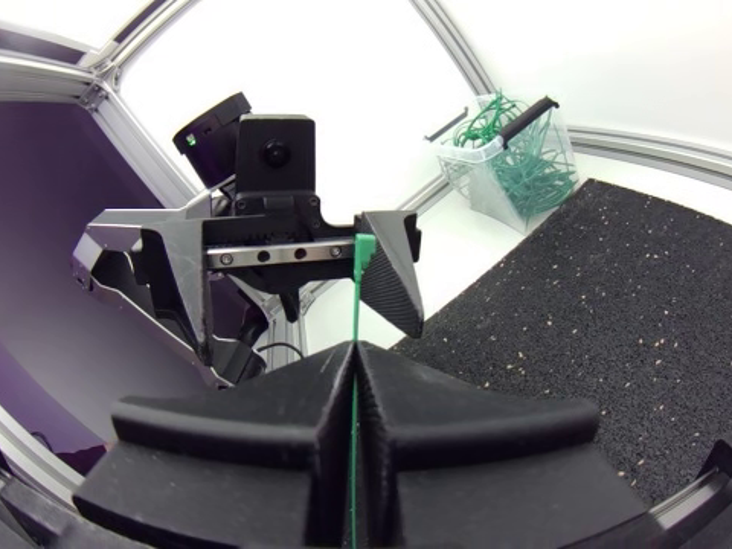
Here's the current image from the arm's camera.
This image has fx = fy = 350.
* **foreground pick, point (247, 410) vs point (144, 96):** point (247, 410)
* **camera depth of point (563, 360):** 312mm
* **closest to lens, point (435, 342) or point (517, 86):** point (435, 342)
